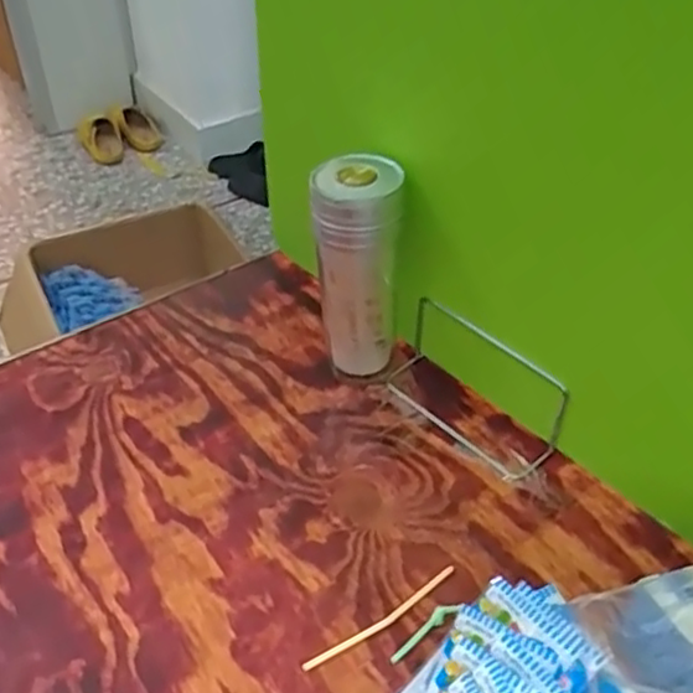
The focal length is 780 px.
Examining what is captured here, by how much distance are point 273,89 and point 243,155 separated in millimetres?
1284

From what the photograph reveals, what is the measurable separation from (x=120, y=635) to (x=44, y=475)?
15.3cm

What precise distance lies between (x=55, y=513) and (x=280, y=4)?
418 millimetres

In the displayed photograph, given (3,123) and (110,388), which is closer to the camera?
(110,388)

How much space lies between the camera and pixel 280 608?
0.522 metres

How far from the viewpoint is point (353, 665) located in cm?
49.8

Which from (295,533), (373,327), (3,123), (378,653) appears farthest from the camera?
(3,123)

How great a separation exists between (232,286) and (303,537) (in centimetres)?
30.1

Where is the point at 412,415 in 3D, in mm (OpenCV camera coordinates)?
(55, 58, 650)

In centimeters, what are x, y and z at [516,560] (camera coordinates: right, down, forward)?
(12.2, 15.4, 55.9)

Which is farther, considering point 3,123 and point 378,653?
point 3,123

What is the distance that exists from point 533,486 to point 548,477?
0.016m

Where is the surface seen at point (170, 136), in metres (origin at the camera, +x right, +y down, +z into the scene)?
(-0.461, -0.549, 2.050)

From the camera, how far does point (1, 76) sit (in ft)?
7.448

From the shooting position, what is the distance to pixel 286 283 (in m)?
0.777

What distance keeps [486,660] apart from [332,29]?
0.482m

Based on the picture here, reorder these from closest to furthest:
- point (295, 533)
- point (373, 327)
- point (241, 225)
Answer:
point (295, 533) < point (373, 327) < point (241, 225)

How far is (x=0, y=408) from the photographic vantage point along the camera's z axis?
64.8 centimetres

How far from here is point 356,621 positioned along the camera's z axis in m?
0.519

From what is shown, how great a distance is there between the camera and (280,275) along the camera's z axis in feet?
2.580

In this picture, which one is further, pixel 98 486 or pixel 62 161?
pixel 62 161

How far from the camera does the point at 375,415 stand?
65.0 centimetres

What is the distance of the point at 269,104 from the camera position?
26.70 inches
